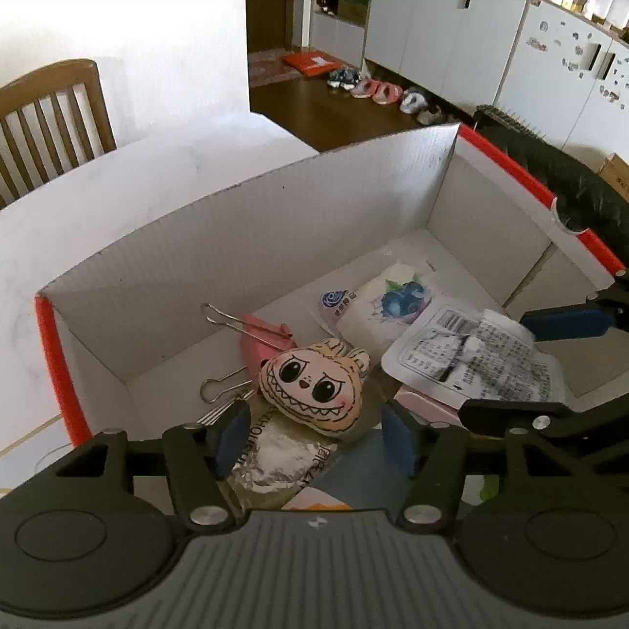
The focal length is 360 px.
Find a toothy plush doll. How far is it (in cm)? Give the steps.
Pixel: (316, 384)
Endpoints: (259, 380), (361, 391)
Size in the image = √((361 - 259)² + (391 - 380)²) = 103 px
Real size ≈ 4.9 cm
Depth = focal length · real size / size in the image = 360 · 4.9 / 103 = 17.1 cm
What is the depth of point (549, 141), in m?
1.268
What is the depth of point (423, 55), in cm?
155.5
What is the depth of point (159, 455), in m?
0.087
